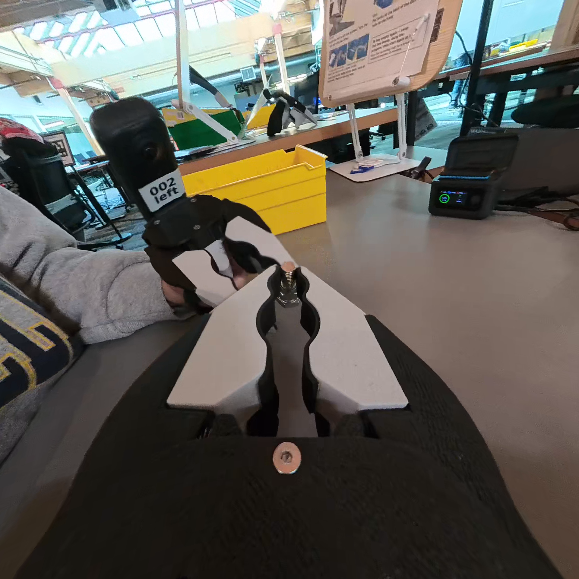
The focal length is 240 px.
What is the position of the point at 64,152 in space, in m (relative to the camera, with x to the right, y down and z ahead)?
(-2.102, -1.277, 2.268)

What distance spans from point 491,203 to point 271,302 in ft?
1.150

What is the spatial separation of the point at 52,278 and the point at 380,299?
373 millimetres

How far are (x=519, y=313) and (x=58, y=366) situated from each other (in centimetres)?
41.9

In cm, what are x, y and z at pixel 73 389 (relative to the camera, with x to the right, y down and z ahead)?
(-21.1, 9.8, 23.7)

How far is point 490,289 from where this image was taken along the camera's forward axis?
0.225 m

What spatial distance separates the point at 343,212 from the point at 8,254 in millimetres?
456

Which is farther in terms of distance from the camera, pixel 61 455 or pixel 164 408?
pixel 61 455

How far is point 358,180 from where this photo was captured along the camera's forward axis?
0.562 meters

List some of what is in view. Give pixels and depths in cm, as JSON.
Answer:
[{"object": "lit screen", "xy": [463, 194], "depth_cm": 31.9}, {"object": "nut", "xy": [287, 299], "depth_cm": 14.8}, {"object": "yellow bin", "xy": [266, 188], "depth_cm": 36.7}, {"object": "bolt", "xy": [288, 280], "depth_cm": 13.9}]

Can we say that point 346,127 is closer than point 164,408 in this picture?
No

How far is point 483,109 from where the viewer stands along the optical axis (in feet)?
6.211

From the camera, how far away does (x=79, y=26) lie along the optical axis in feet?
15.396

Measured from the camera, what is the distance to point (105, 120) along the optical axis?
5.92 inches

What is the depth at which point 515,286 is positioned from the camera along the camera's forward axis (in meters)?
0.223

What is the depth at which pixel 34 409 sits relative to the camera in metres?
0.220

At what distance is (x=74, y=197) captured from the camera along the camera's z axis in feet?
7.421

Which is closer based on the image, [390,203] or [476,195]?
[476,195]
